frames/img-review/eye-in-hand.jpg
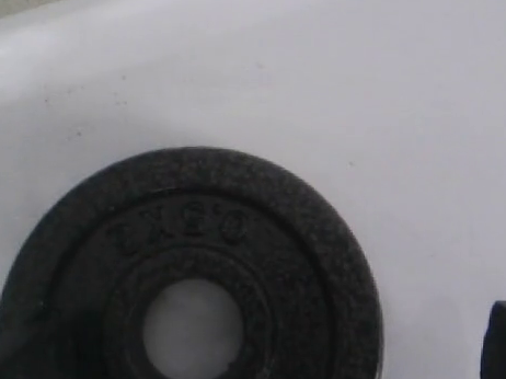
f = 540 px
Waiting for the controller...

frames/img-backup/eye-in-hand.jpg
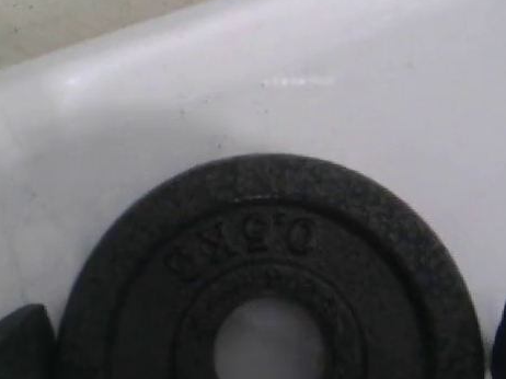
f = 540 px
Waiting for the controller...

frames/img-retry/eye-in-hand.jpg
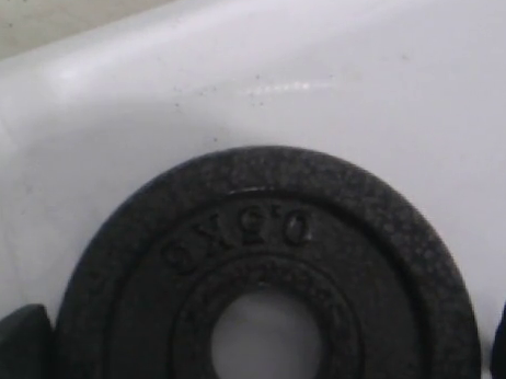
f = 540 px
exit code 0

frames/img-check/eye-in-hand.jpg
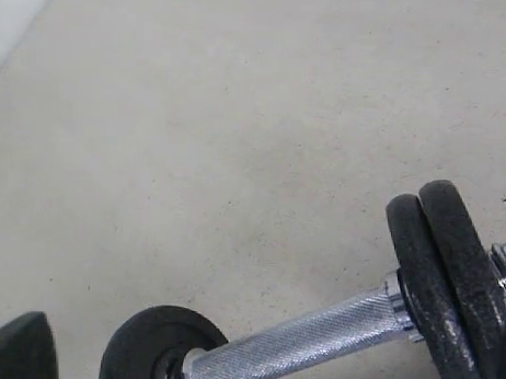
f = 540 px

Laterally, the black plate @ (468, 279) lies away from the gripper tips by 0.056 m to the right.
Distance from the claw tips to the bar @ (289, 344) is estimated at 0.094 m.
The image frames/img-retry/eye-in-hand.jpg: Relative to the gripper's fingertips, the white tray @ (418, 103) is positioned 0.034 m to the right, 0.049 m up and 0.030 m forward.
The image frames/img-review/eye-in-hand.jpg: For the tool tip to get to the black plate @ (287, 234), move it 0.001 m to the right, 0.024 m up and 0.008 m forward.
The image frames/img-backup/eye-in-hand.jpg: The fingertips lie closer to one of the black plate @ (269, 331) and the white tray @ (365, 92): the black plate.
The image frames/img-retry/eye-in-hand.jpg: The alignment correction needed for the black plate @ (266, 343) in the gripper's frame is 0.003 m to the left and 0.002 m up.
